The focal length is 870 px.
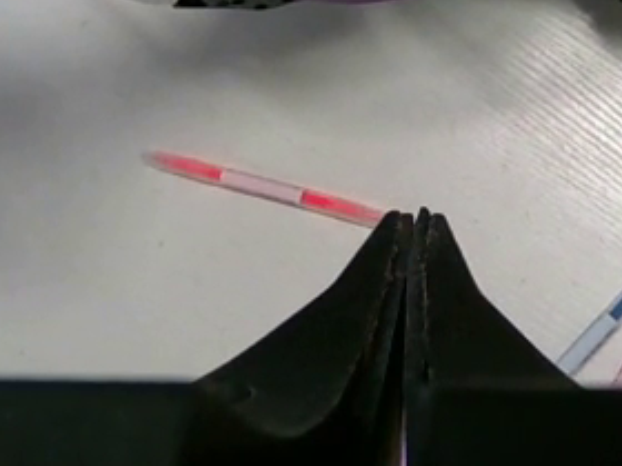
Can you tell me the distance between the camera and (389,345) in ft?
0.304

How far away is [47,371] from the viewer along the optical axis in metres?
0.516

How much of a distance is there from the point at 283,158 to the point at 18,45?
0.632 ft

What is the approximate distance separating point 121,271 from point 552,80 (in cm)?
25.6

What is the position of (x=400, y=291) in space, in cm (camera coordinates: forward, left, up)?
(10.8, -1.1, -0.7)

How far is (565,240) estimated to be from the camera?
411 millimetres

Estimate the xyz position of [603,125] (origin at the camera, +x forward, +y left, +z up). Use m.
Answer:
(0.409, -0.143, 0.052)

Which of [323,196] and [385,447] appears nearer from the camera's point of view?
[385,447]

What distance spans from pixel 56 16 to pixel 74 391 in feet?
1.776

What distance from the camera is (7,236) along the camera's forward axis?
53.6 centimetres

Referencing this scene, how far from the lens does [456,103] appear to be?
0.439m

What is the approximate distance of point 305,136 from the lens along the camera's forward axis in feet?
1.540

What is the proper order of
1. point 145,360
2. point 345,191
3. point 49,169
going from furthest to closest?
point 49,169, point 145,360, point 345,191

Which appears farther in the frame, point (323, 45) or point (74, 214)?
point (74, 214)

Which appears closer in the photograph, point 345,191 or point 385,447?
point 385,447

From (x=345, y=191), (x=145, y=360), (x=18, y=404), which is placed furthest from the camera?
(x=145, y=360)

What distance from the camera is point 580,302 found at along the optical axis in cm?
40.5

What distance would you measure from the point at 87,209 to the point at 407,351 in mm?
447

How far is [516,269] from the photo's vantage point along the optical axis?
0.419 metres

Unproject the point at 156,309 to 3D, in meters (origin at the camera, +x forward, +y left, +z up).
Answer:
(0.493, 0.081, -0.040)

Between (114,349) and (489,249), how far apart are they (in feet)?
0.697

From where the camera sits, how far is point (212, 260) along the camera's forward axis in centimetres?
48.3
